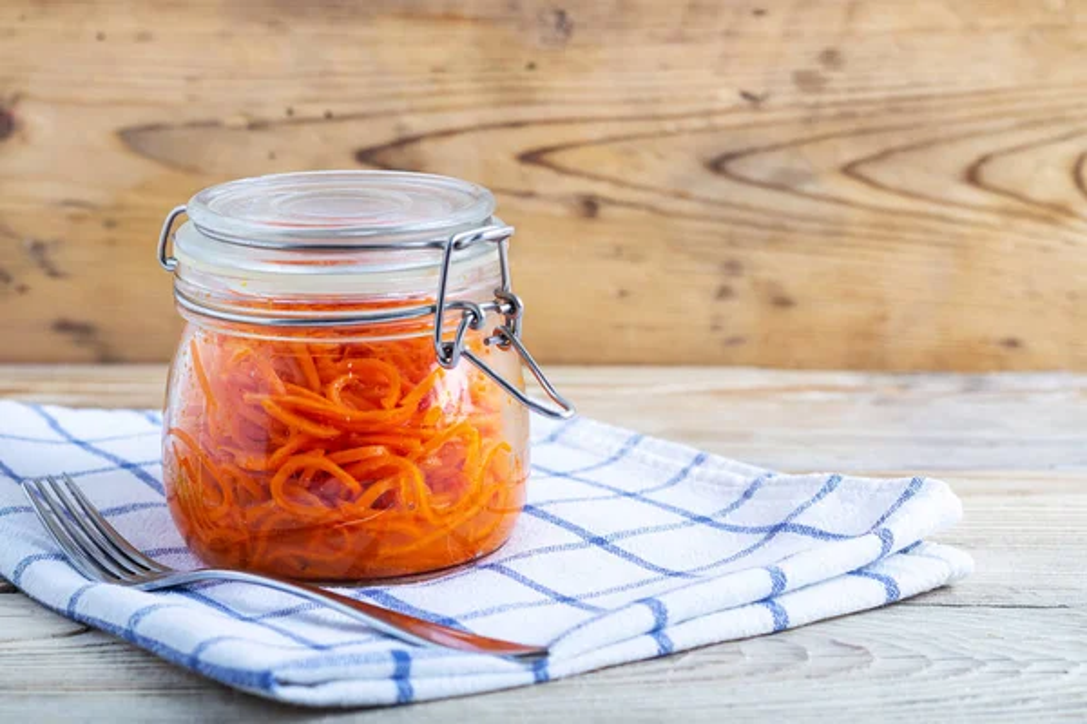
* **depth to the shredded carrot at x=341, y=455:** 571 millimetres
* **length of the shredded carrot at x=341, y=455:** 101 millimetres
* **the glass lid at x=337, y=210 real-world length:** 87 millimetres
